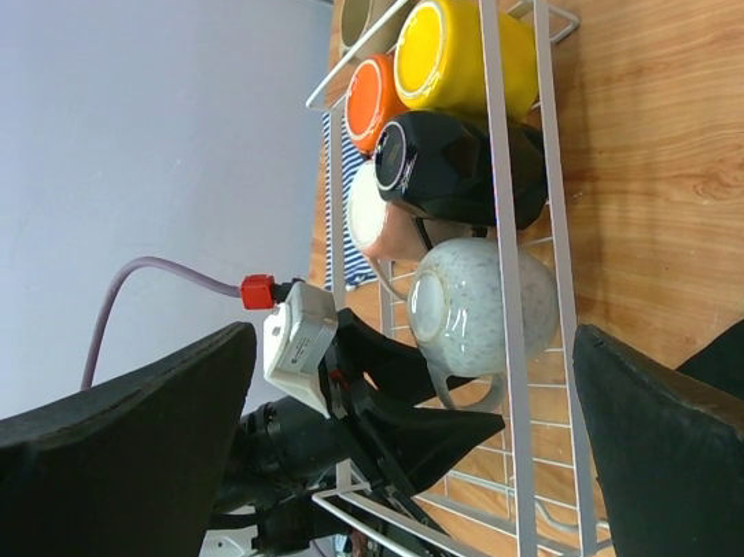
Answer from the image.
### Please check if the fingers are aligned to the orange cup at x=374, y=102 within 5 cm.
nope

### Is the target, the dish rack at x=523, y=490, left or right of where the fingers are? Use a full sentence.
From the hand's current position, the dish rack at x=523, y=490 is to the right.

### What advance is still needed to bring the fingertips level with the orange cup at x=374, y=102? Use a full sentence.
Along where the gripper points, the separation between its tips and the orange cup at x=374, y=102 is 31.0 cm.

### The dish rack at x=523, y=490 is how far from the camera? Use a full sentence.
The dish rack at x=523, y=490 has a depth from the camera of 31.4 cm.

